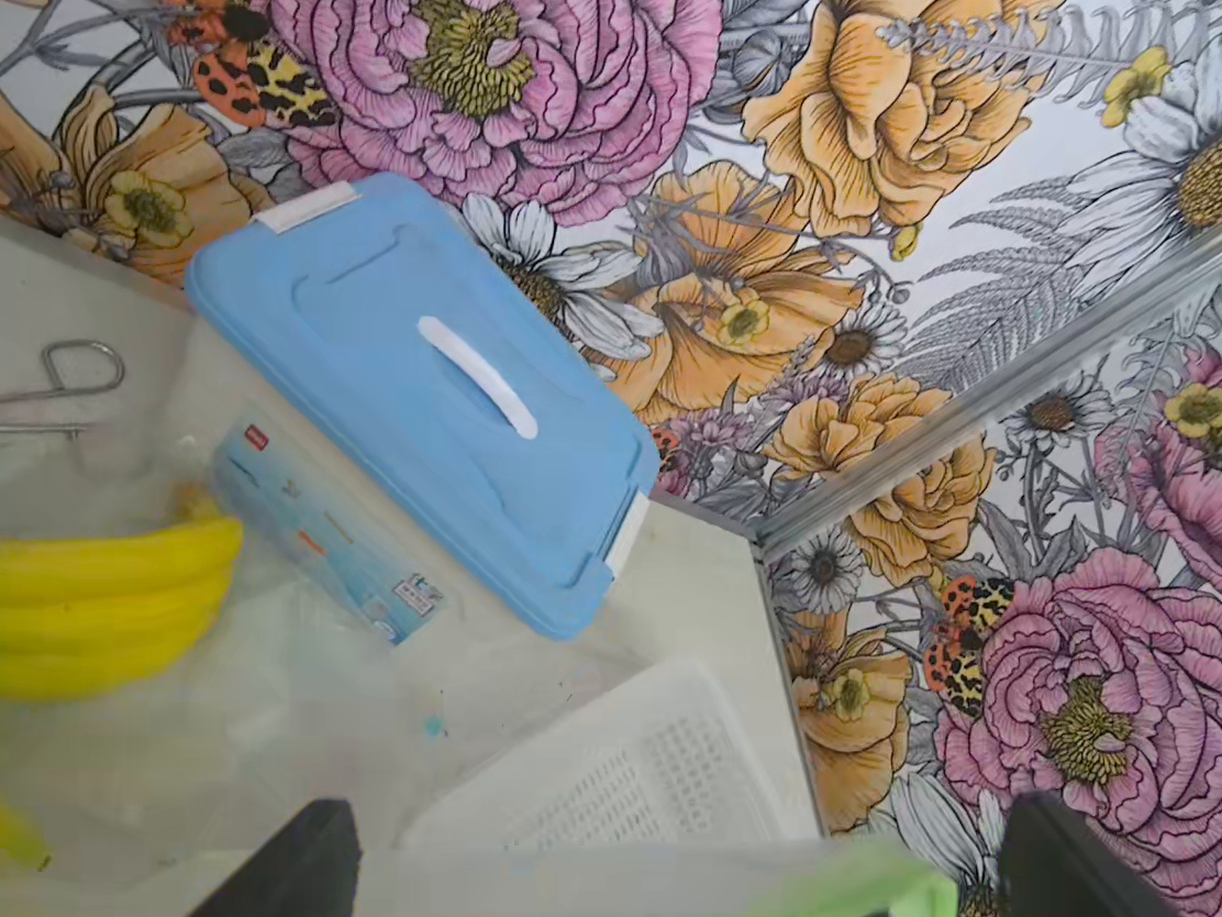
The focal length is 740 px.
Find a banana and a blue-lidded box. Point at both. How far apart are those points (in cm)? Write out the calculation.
Banana: at (69, 610), depth ≈ 40.4 cm
Blue-lidded box: at (421, 404), depth ≈ 49.7 cm
Difference across the image ≈ 19.2 cm
Depth difference = 49.7 − 40.4 = 9.3 cm
Distance = √(difference across the image² + depth difference²) = √(19.2² + 9.3²) = 21.3 cm
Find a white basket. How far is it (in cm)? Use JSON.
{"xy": [639, 769], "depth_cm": 69.9}
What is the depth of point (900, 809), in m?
0.89
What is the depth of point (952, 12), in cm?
59.8
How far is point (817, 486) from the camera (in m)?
1.08
